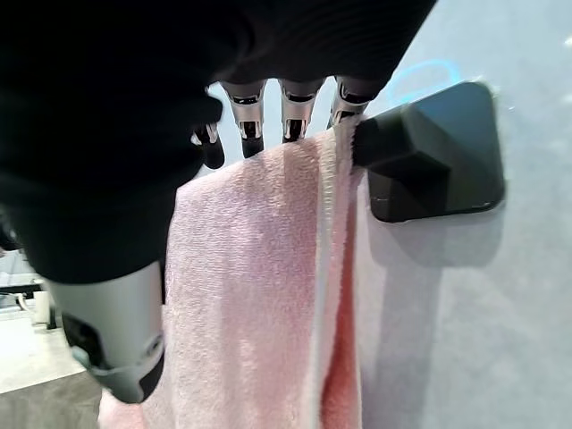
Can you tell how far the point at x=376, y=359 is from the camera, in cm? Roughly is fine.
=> 23 cm
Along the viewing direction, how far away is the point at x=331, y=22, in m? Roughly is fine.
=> 0.07 m
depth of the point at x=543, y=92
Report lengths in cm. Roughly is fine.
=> 17 cm
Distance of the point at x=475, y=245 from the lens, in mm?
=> 186 mm
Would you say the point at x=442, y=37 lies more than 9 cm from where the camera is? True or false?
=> true
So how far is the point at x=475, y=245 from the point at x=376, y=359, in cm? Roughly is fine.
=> 11 cm
